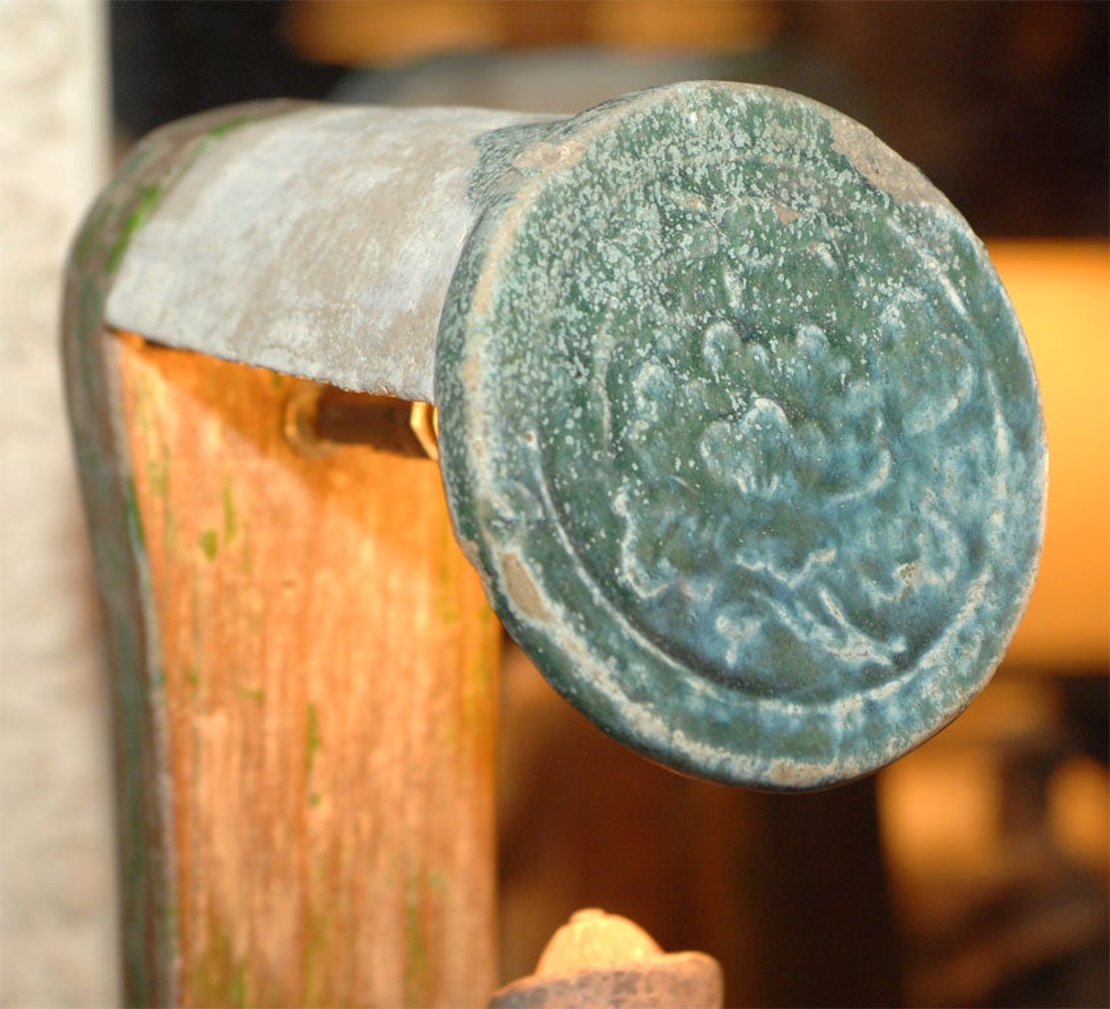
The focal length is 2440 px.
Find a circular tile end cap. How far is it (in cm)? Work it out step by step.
Location: (741, 435)
Endpoints: (625, 99), (857, 771)
Size in the image = sqrt((857 - 625)^2 + (771 - 99)^2) = 711 px
True size ≈ 13.5 cm
Distance = focal length * true size / size in the image = 2440 * 13.5 / 711 = 46.3 cm
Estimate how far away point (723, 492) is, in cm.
46.0
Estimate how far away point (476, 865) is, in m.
0.693
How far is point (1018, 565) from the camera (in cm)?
49.2
